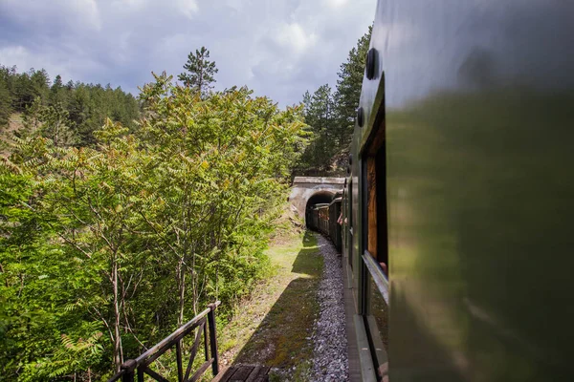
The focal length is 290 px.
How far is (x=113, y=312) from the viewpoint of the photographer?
5.91 meters

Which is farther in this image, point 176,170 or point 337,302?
point 337,302

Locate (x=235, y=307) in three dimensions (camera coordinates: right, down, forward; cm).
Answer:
(-132, 302, 740)

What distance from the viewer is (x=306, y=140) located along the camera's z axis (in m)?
7.12

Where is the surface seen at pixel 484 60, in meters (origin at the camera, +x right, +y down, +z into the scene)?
(0.31, -0.20, 0.45)

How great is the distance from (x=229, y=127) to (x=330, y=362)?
5234 millimetres

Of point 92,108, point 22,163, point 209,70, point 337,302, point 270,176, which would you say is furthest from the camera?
point 92,108

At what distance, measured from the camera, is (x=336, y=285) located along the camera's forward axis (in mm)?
8055

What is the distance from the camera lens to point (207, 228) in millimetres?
5762

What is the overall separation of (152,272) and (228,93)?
16.1 ft

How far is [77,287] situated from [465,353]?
248 inches

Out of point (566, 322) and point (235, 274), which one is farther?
point (235, 274)

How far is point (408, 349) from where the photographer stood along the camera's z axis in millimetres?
845

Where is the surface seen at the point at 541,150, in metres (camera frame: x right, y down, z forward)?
(0.28, -0.05, 0.32)

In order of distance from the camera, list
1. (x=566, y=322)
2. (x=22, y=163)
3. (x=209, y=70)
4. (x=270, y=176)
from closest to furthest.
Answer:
(x=566, y=322)
(x=22, y=163)
(x=270, y=176)
(x=209, y=70)

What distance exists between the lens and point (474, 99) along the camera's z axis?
49 cm

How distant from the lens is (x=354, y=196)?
3395 mm

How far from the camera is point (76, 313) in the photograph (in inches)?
213

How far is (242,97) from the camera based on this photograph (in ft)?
25.4

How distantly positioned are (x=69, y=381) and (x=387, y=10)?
764 centimetres

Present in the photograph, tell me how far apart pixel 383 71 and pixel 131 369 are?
334 centimetres

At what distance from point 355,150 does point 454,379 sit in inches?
113

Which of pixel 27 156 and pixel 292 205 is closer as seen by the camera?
pixel 27 156
